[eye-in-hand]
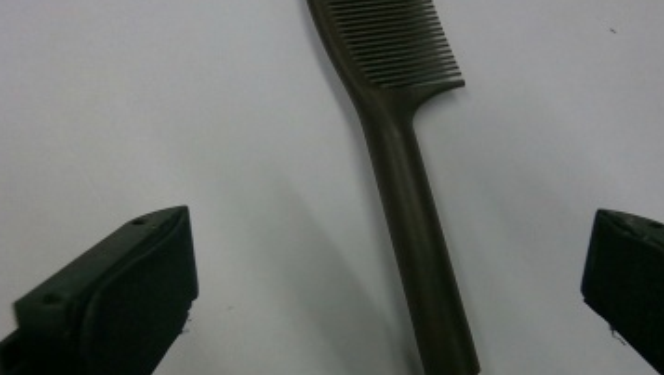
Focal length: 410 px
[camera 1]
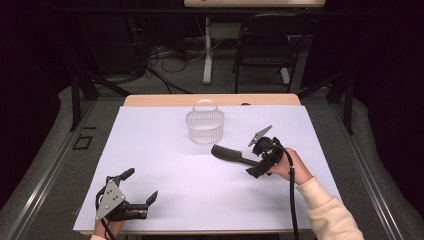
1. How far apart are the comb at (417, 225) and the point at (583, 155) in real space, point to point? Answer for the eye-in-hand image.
approximately 8.1 cm
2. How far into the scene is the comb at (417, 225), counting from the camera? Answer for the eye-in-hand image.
approximately 14.2 cm
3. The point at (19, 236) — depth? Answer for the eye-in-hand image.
approximately 15.4 cm
